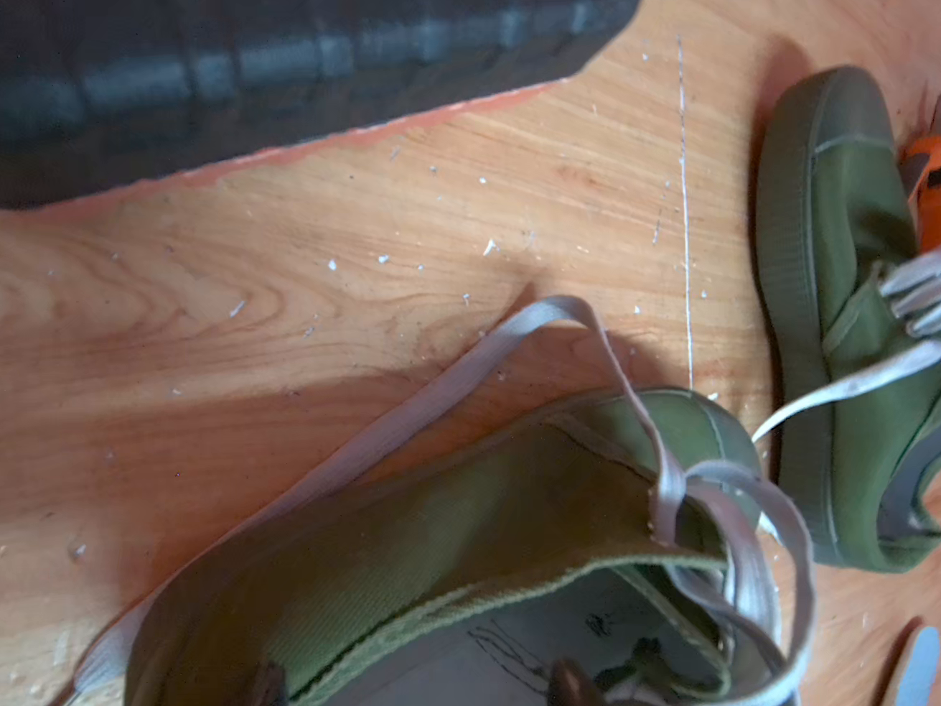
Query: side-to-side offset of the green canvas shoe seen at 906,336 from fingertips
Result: 24.8 cm to the right
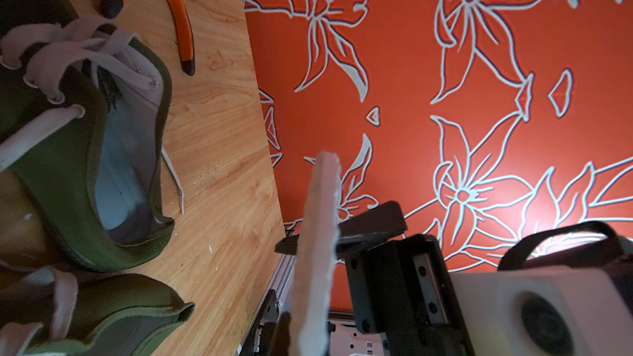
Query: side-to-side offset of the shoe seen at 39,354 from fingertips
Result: 11.3 cm to the left
